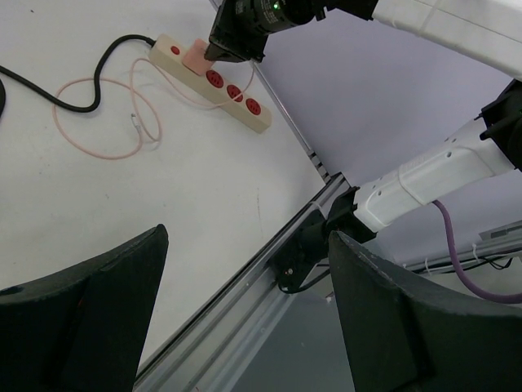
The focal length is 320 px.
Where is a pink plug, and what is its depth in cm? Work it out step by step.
Location: (194, 61)
Opposite edges: (188, 49), (211, 65)
Size in the image = sqrt((211 - 188)**2 + (65 - 49)**2) = 28 px
Real size ~ 4.3 cm
Depth = focal length * real size / size in the image = 320 * 4.3 / 28 = 49.1 cm
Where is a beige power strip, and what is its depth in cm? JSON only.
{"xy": [167, 53], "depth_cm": 51.1}
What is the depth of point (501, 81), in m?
0.57
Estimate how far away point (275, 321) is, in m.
0.48
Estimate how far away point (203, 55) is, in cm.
51.8
